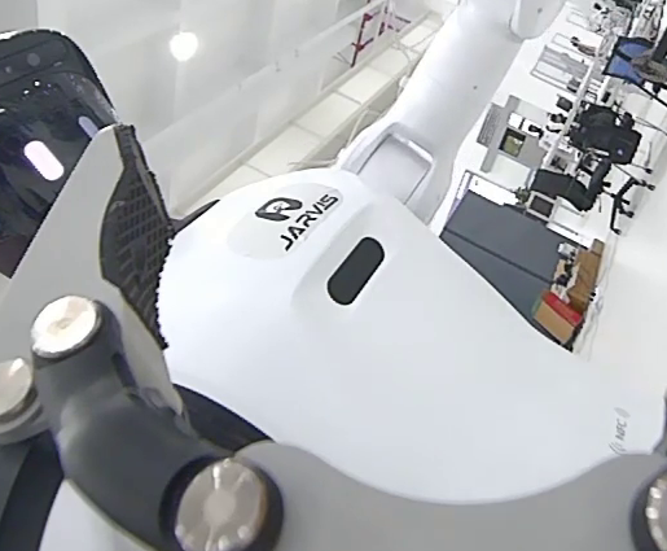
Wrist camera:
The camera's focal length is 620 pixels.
How much distance separates the camera from the point at (209,101)? Use metres. Roughly is fine. Digits only.
=> 6.2
Which is at less depth: the point at (332,305) or the point at (359,16)?
=> point at (332,305)
From this vantage point, how far off is the point at (128,61)? Use metres. Roughly is fine. Digits only.
=> 5.3
whats closer to the camera the point at (549,267) or the point at (406,267)
=> point at (406,267)
The point at (517,227) is how far from the camera? Use metres. Roughly is fine. Digits only.
=> 4.7
